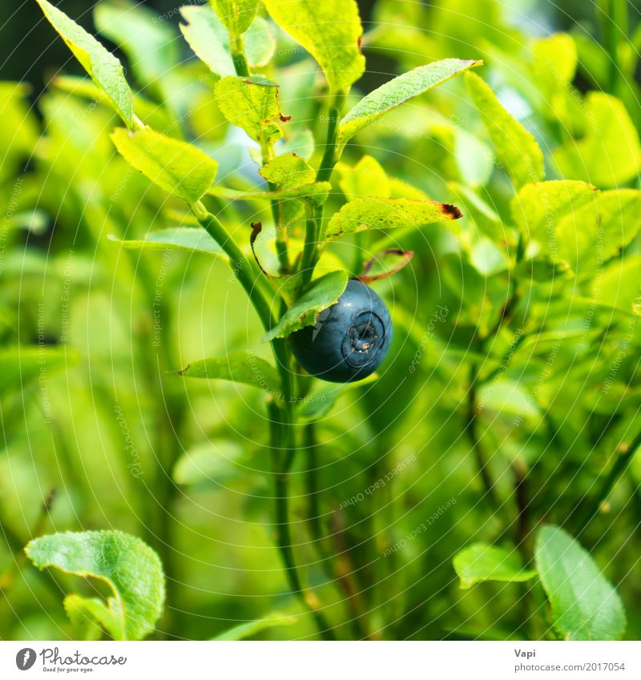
Judging by eye, the blueberry is 81 mm from the camera.
The real-world distance between the blueberry located at [346, 337] and the green stem located at [284, 513] is approximately 19 mm.
